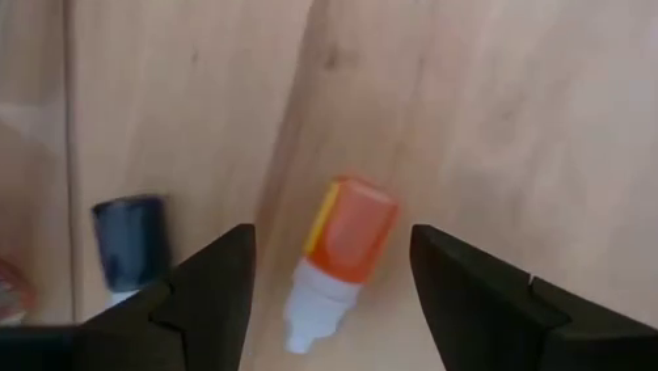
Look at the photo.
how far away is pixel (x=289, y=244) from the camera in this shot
about 0.12 m
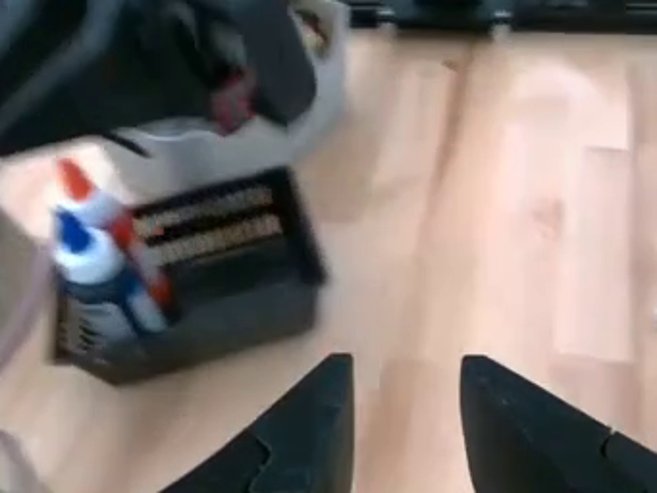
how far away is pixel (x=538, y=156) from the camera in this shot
about 0.47 m
